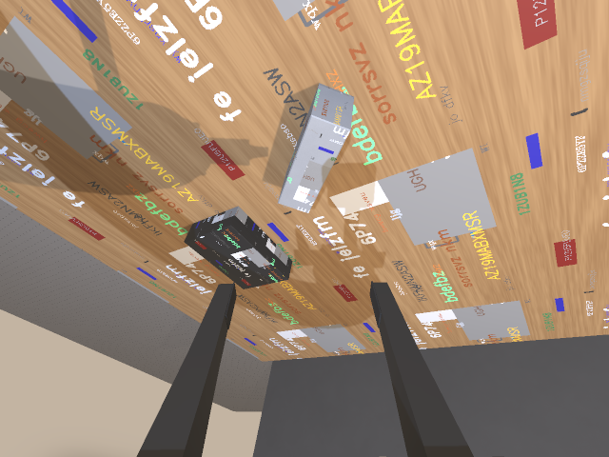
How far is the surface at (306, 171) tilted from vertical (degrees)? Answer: 90 degrees
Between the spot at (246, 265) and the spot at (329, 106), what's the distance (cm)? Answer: 24 centimetres
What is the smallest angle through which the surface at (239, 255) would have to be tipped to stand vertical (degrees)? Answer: 90 degrees
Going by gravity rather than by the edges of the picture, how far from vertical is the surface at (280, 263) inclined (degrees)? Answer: 1 degree
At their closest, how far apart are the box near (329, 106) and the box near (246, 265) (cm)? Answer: 8 centimetres
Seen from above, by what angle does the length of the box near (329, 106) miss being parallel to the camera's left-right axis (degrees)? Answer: 72 degrees
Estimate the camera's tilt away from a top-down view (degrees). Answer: 50 degrees
